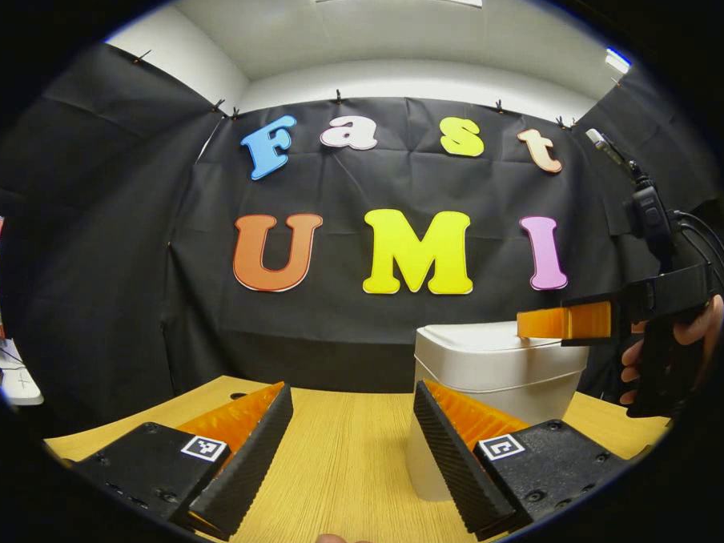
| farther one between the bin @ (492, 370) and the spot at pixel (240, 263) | the spot at pixel (240, 263) |
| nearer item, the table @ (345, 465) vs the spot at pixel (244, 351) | the table @ (345, 465) |
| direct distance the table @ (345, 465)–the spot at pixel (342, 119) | 127 centimeters |
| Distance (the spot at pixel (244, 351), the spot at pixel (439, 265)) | 71 centimeters |
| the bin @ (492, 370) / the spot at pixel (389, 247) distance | 67 centimeters |
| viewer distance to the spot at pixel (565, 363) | 18 centimeters |
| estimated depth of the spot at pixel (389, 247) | 83 centimeters |
